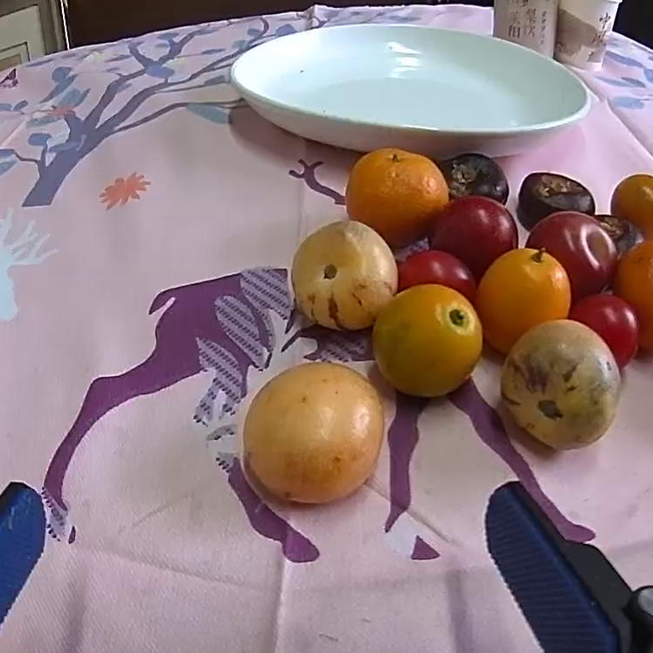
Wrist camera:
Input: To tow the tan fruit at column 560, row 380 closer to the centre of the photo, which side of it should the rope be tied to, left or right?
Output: left
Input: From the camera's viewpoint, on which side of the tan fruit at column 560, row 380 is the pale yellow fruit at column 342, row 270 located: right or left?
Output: left
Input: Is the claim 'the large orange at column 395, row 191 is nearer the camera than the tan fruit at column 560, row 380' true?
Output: no
